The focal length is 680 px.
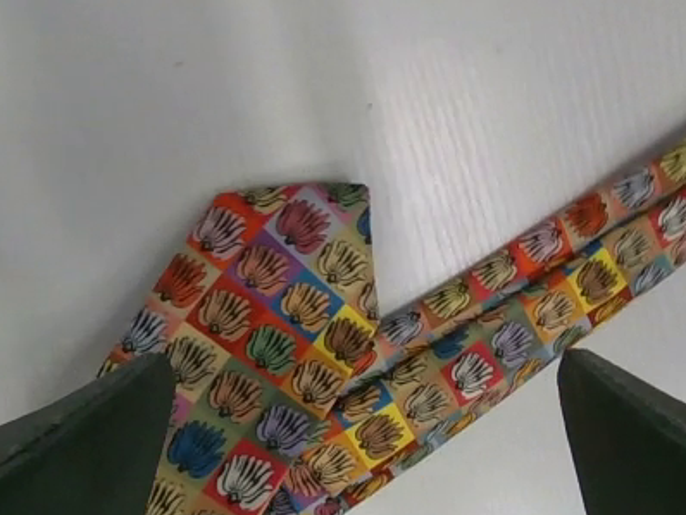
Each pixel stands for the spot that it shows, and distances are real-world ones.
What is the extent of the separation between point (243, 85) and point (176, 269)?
2.70 inches

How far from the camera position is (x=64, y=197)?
0.23m

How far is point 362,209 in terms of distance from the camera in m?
0.25

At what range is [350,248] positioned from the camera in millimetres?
248

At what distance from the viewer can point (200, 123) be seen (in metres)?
0.24

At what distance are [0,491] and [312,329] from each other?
0.17 m

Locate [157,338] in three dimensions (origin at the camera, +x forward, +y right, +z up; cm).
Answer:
(23.4, -6.4, -2.8)

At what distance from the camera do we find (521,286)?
276 mm

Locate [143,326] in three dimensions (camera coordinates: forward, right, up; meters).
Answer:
(0.233, -0.069, -0.024)

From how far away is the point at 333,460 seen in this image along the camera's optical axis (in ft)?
0.85

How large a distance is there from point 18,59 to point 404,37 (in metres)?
0.13

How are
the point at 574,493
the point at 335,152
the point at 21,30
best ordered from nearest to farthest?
the point at 21,30 → the point at 335,152 → the point at 574,493

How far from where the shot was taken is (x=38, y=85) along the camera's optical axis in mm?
222

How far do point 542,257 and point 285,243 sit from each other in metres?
0.11

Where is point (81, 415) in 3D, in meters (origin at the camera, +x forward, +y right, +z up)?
(0.106, -0.041, -0.025)

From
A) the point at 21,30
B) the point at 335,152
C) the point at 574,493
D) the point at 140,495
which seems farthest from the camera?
the point at 574,493

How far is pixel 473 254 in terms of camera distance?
27.4 centimetres

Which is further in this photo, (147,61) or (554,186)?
(554,186)

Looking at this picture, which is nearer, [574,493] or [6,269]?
[6,269]

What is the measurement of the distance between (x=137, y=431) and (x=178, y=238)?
0.12 meters

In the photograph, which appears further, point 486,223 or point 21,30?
point 486,223

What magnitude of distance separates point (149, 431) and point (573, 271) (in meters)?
0.20

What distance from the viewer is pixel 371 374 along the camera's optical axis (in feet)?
0.86
